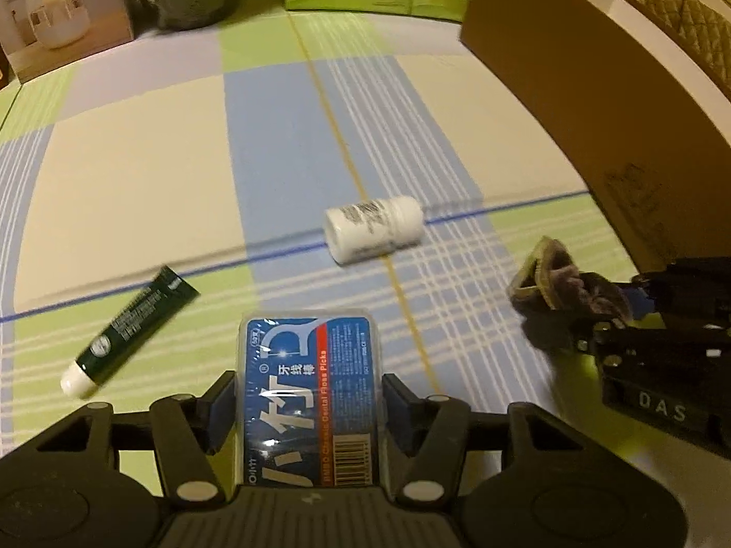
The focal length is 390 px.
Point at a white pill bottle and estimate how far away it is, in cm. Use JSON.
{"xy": [373, 228], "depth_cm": 18.5}
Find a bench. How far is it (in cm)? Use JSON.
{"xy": [122, 175], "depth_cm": 22.1}
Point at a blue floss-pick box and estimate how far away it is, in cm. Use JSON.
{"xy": [307, 397], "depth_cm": 13.2}
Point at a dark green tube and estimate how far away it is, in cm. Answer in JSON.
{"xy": [131, 329], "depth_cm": 17.0}
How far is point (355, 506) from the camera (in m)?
0.058
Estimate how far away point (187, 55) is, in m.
0.283
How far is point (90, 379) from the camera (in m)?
0.158
